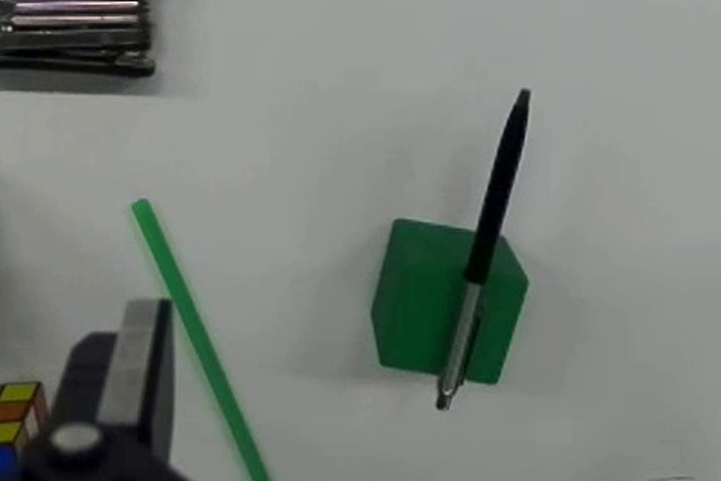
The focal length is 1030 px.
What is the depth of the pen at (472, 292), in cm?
41.6
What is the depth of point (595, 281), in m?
0.461
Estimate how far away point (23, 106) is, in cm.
44.4
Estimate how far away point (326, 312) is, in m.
0.473
